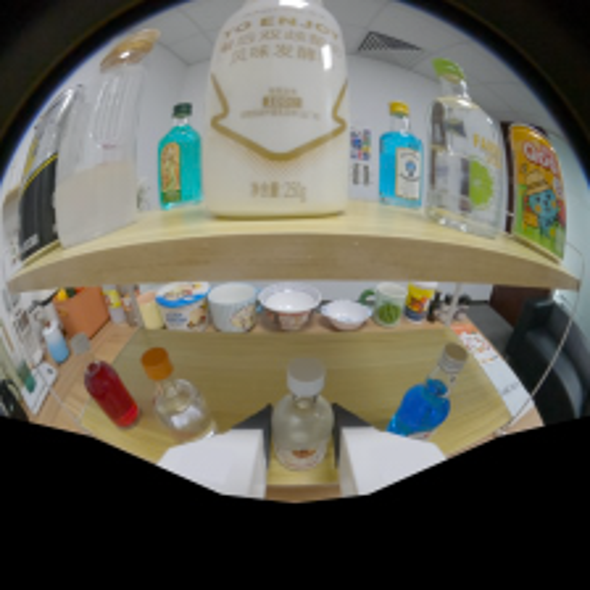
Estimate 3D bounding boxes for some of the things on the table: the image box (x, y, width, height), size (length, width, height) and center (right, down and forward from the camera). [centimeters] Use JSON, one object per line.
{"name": "clear bottle with orange cap", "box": [142, 348, 74, 92], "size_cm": [3.3, 2.5, 9.7], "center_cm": [-7.5, 8.1, 12.7]}

